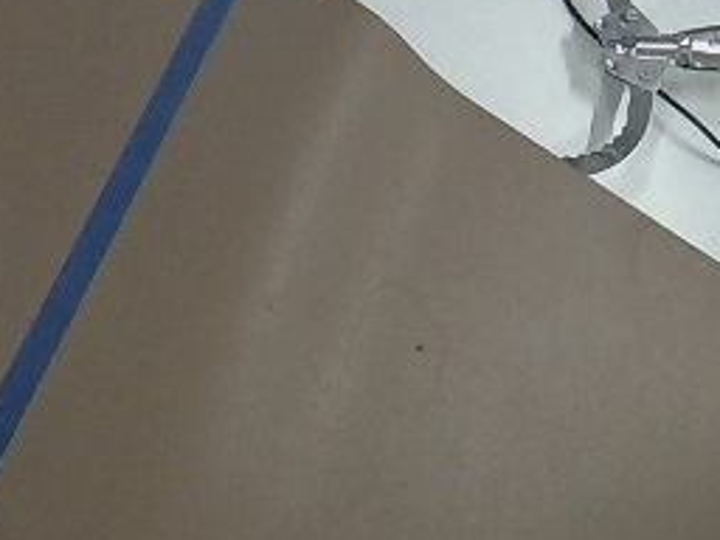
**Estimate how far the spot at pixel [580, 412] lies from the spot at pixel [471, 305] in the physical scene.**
Approx. 62 mm.

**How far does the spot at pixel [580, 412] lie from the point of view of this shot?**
Approx. 515 mm.

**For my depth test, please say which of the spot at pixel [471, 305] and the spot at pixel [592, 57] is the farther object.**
The spot at pixel [592, 57].

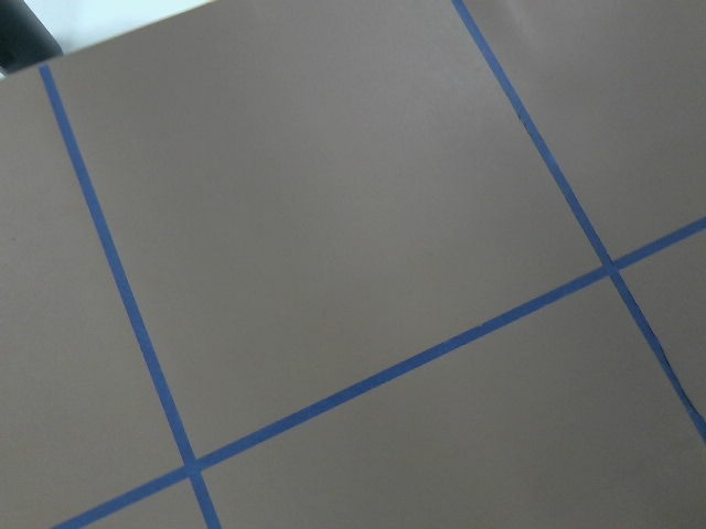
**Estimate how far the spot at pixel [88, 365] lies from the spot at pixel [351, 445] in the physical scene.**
Approx. 232 mm.

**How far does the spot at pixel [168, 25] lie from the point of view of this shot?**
Approx. 506 mm.

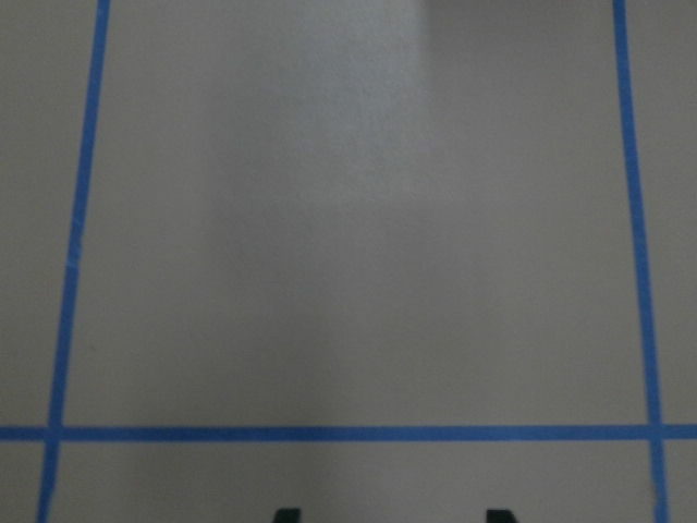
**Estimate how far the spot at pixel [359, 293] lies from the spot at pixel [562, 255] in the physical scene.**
Approx. 147 mm.

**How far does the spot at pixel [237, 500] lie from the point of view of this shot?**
Approx. 327 mm.

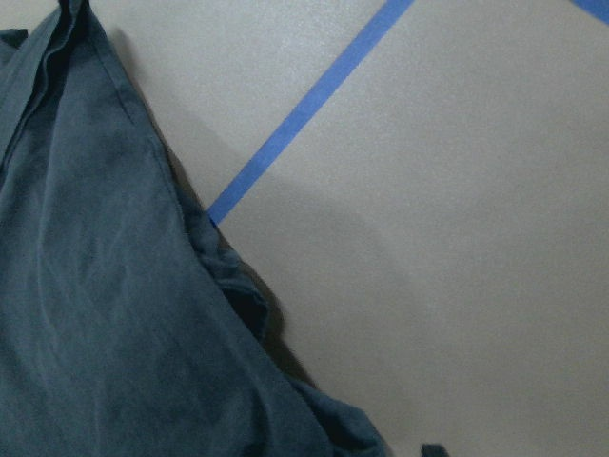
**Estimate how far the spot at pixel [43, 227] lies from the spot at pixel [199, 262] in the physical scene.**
Approx. 107 mm.

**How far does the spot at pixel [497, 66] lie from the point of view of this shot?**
Approx. 178 mm.

